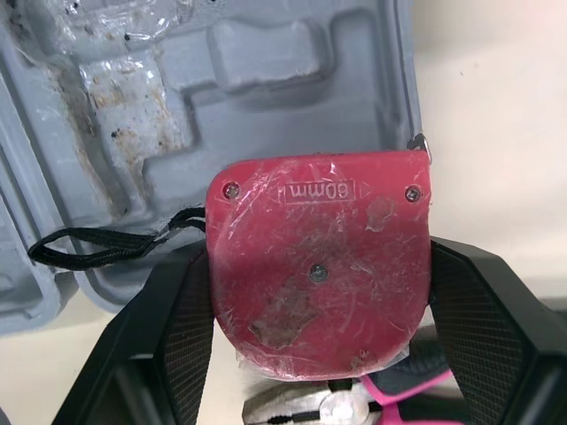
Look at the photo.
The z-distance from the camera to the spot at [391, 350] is 0.09 m.
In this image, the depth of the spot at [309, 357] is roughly 0.09 m.
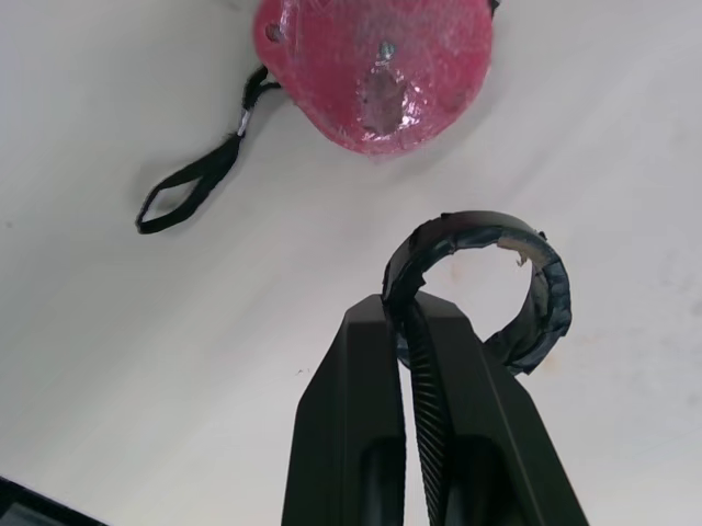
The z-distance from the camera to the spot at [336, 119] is 0.12 m.
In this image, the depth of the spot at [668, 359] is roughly 0.20 m.
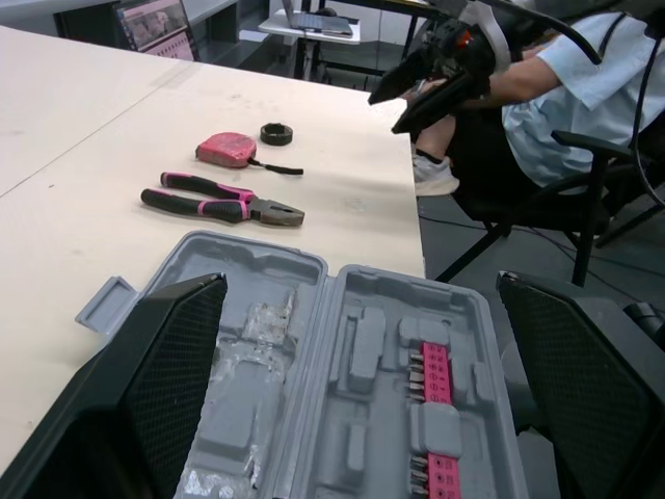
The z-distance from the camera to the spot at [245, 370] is 0.25 m.
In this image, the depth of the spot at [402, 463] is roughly 0.22 m.
